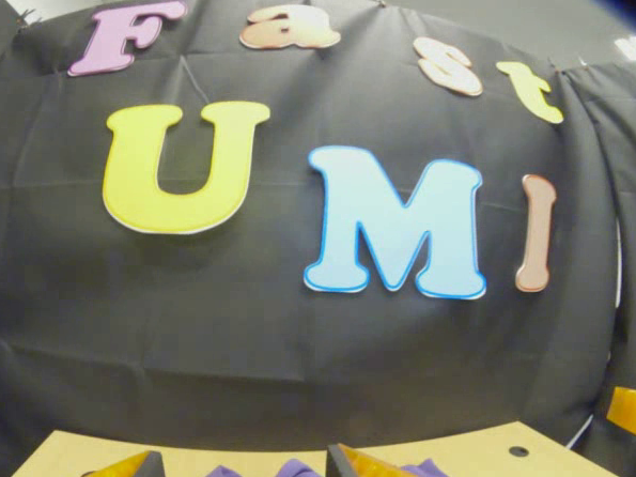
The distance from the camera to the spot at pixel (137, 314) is 586 millimeters.
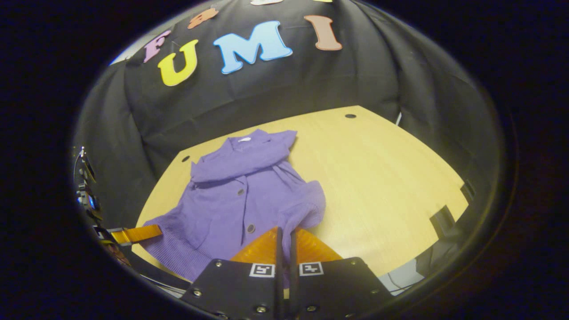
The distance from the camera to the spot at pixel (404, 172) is 266 millimeters.
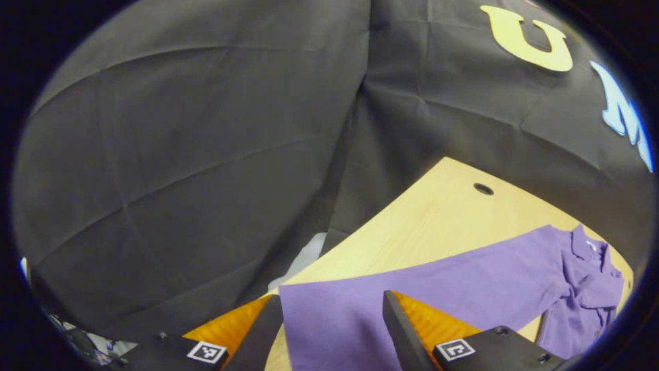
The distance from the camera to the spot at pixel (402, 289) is 205 millimeters.
